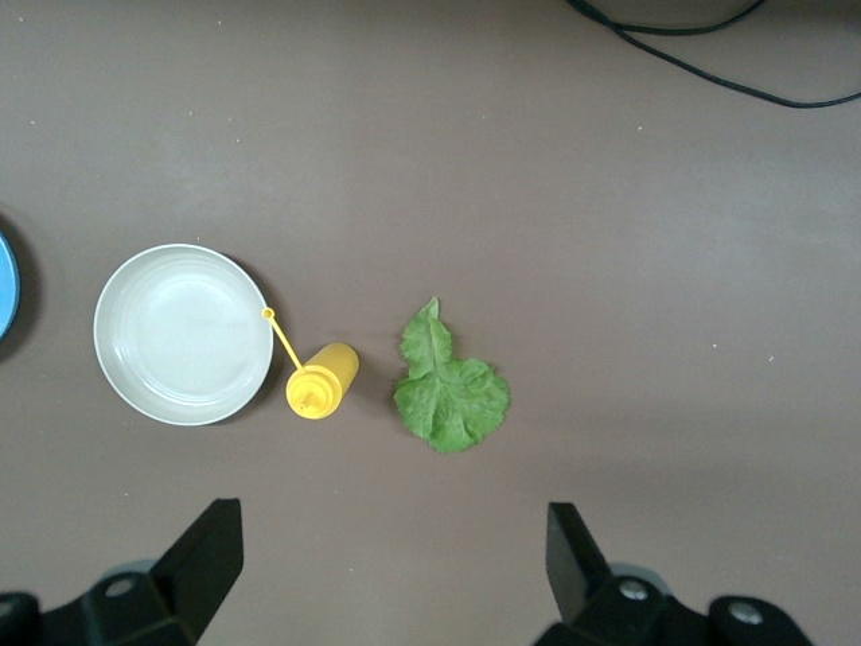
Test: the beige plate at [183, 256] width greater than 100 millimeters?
yes

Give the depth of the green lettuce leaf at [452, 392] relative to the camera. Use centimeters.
Its depth is about 56.4 centimeters.

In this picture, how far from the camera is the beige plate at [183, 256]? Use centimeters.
Approximately 55.6 centimeters.

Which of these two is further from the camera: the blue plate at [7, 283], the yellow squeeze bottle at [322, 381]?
The blue plate is further away.

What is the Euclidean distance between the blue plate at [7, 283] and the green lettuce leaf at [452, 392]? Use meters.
Looks like 0.500 meters.

